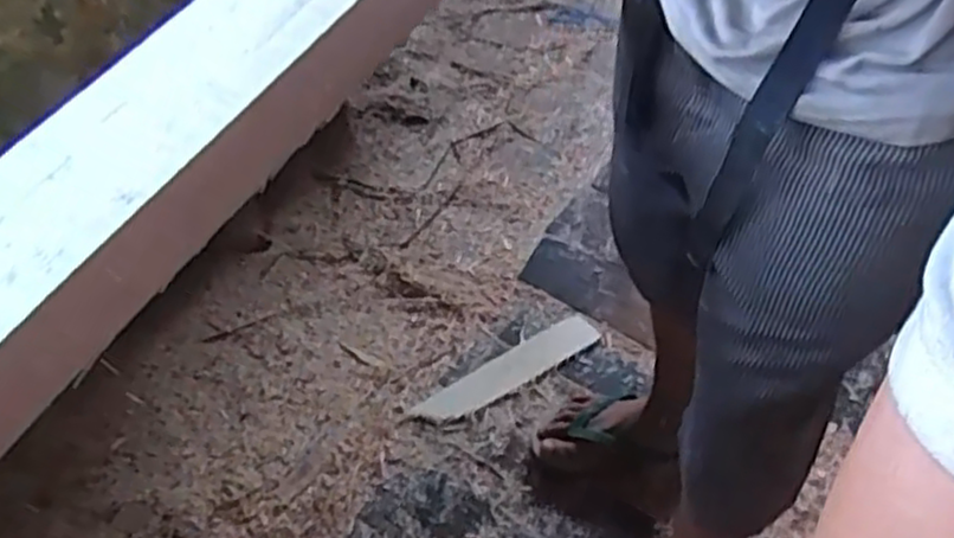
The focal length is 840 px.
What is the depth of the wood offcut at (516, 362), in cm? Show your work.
Endpoints: (427, 419), (591, 323)
Real size ~ 30.0 cm
Size in pixels = sqrt((591 - 427)**2 + (419 - 323)**2) = 190 px
Depth = focal length * real size / size in pixels = 840 * 30.0 / 190 = 132.6 cm
